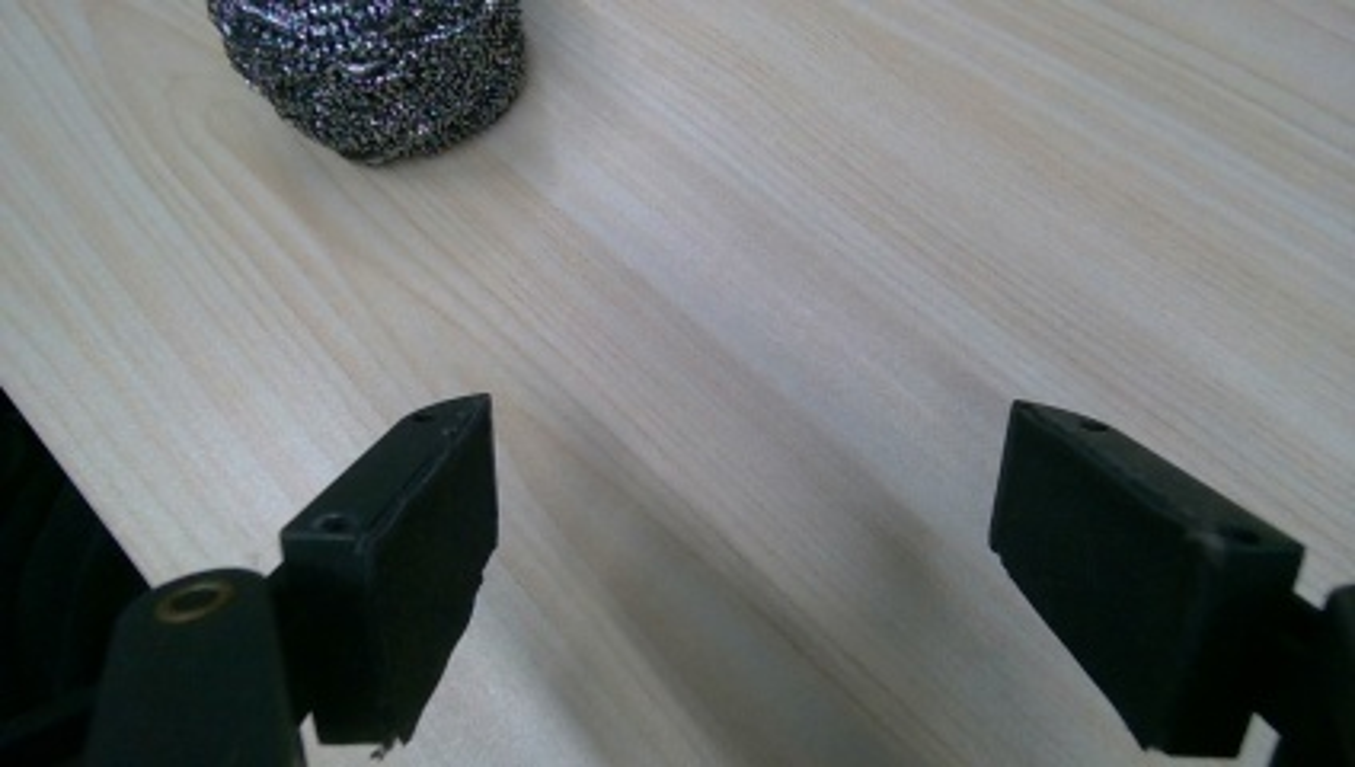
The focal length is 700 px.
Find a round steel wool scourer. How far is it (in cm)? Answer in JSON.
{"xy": [388, 75], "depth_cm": 12.9}
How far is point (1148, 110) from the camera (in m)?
0.14
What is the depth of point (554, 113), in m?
0.16
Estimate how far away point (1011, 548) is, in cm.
9.1
